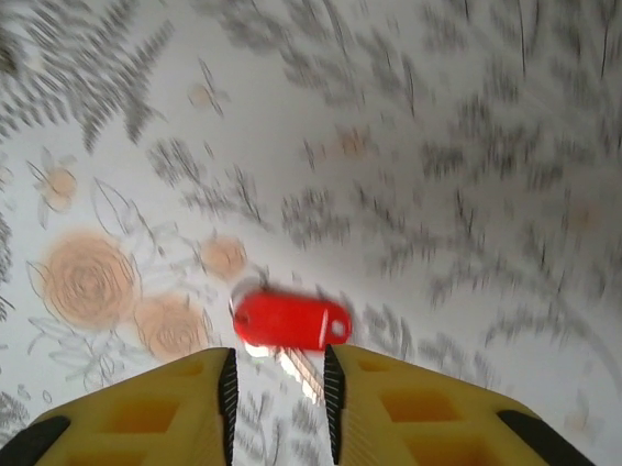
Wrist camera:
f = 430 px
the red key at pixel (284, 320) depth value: 17.5 cm
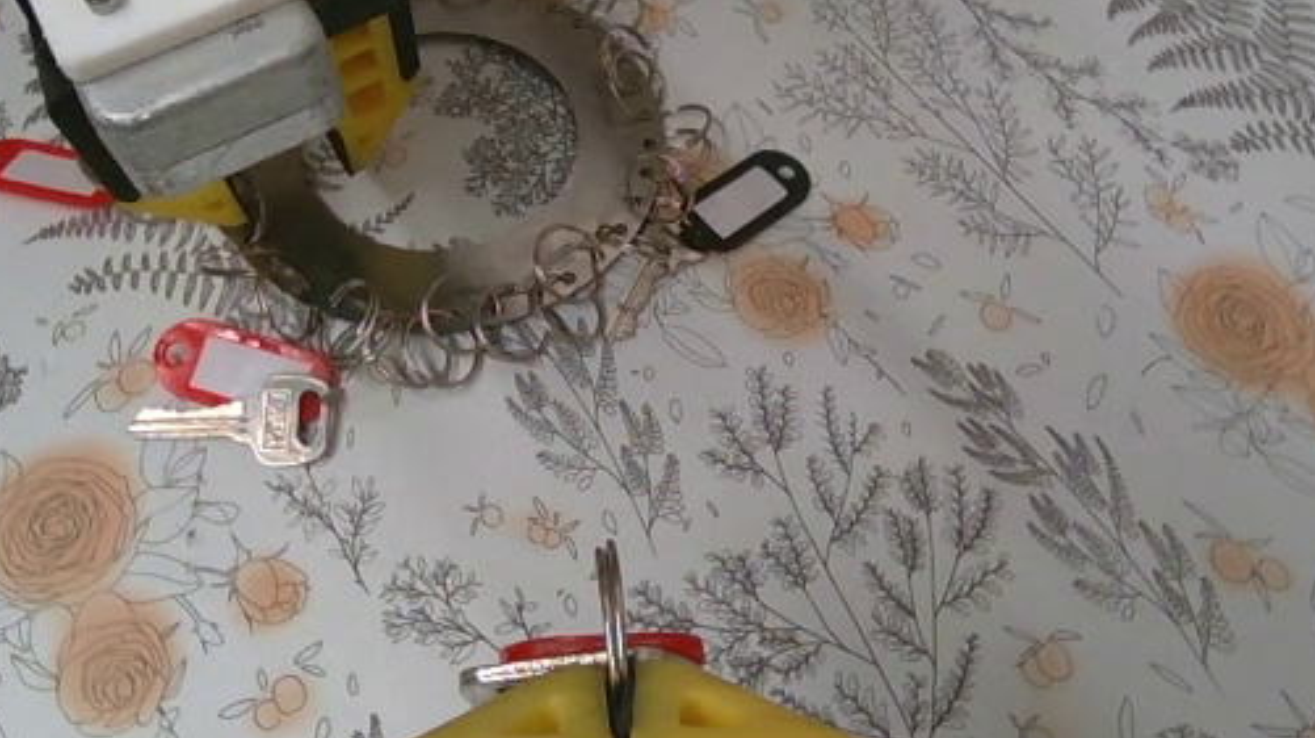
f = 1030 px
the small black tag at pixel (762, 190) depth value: 31.8 cm
